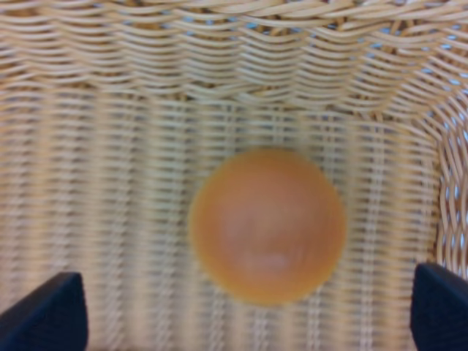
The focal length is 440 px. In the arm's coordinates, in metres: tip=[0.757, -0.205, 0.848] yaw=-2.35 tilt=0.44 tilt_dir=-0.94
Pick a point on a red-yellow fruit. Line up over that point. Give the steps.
Red-yellow fruit: at (267, 224)
Going straight down, the gripper lands at: (233, 259)
Gap right in the picture ≈ 0.013 m
Gap up in the picture ≈ 0.014 m
Picture right, in the arm's axes = (cos(yaw), sin(yaw)) = (cos(-2.35), sin(-2.35)) = (-0.703, -0.711)
Picture up, in the arm's axes = (-sin(yaw), cos(yaw)) = (0.711, -0.703)
Move = gap right * picture right + gap up * picture up = 0.013 * (-0.703, -0.711) + 0.014 * (0.711, -0.703) = (0.001, -0.019) m
Target = tip + move = (0.757, -0.205) + (0.001, -0.019) = (0.758, -0.224) m
Distance to move = sqrt(0.001^2 + (-0.019)^2) = 0.019 m
Lined up before moving (within 0.02 m)? 0.019 < 0.02, so yes
